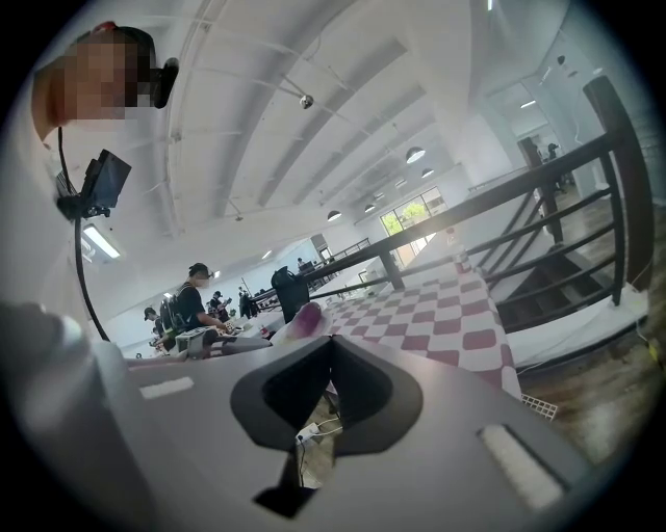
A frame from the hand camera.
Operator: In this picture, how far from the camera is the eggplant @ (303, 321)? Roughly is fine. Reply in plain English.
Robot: Roughly 1 foot.
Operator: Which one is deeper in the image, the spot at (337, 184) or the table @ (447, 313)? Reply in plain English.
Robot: The spot at (337, 184) is further.
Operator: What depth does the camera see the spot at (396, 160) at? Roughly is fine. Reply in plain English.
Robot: That's 16 feet.
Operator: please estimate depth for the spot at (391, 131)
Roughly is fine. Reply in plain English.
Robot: It's about 12 feet away.
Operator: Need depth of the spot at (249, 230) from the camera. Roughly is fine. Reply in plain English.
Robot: Roughly 15 feet.
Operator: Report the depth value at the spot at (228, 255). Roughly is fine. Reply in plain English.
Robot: Approximately 14 feet.
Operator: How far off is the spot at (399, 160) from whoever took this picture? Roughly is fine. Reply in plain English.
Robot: 16 feet.
